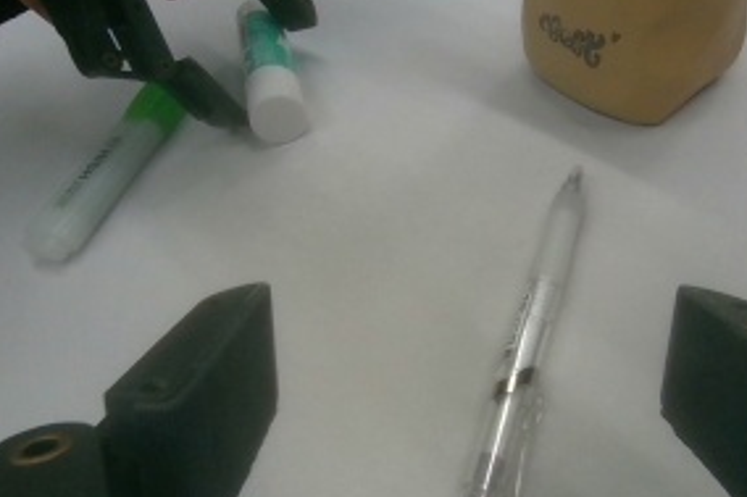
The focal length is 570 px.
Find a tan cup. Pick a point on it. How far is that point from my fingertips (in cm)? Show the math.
Where the fingertips would meet: pixel (462, 312), depth ≈ 11.2 cm
Tan cup: pixel (632, 24), depth ≈ 19.2 cm
Forward = object depth - fingertip depth = 19.2 - 11.2 = 8.0 cm
Right of the fingertips ≈ 6.4 cm
Down from the fingertips ≈ -9.2 cm
Straight-line distance = sqrt(forward^2 + right^2 + down^2) = sqrt(8.0^2 + 6.4^2 + (-9.2)^2) = 13.8 cm
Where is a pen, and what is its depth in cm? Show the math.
Pixel: (74, 211)
Opposite edges: (86, 163), (123, 193)
Apparent span = sqrt((123 - 86)^2 + (193 - 163)^2) = 48 px
Real span ≈ 2.1 cm
Depth = focal length * real span / apparent span = 570 * 2.1 / 48 = 24.9 cm
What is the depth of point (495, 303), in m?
0.191
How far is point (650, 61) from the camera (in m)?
0.199
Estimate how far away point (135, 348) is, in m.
0.214
